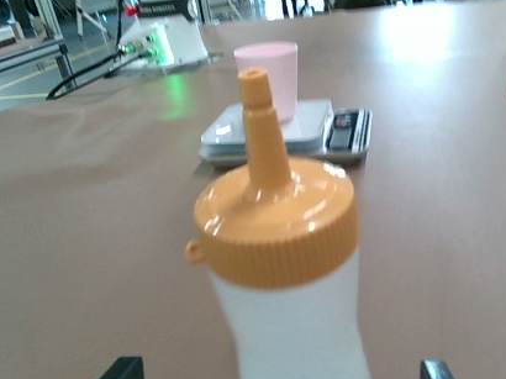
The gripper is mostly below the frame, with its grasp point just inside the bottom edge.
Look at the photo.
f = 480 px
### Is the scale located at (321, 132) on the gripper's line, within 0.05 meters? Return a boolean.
false

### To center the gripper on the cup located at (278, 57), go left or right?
left

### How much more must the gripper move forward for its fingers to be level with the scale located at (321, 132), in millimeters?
405

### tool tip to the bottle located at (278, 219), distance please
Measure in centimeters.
5.9

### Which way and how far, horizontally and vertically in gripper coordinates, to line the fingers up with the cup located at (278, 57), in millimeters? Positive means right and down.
(-30, -171)

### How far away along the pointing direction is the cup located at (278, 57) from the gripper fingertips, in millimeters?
397

